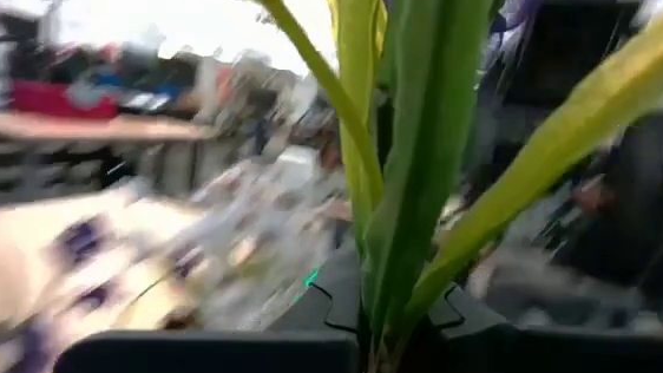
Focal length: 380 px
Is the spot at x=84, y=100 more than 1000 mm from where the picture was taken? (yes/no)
Yes.
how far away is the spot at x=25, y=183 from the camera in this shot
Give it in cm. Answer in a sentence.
The estimated depth of the spot at x=25, y=183 from the camera is 257.3 cm.
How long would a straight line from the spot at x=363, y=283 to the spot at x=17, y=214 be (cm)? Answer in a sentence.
The distance separating the spot at x=363, y=283 and the spot at x=17, y=214 is roughly 131.3 cm.
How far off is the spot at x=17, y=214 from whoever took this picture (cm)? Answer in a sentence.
The depth of the spot at x=17, y=214 is 105.6 cm.
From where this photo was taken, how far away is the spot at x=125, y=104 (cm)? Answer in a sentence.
The camera sees the spot at x=125, y=104 at a depth of 382.6 cm.
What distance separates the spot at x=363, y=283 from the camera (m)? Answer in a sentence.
The z-distance from the camera to the spot at x=363, y=283 is 0.075 m.
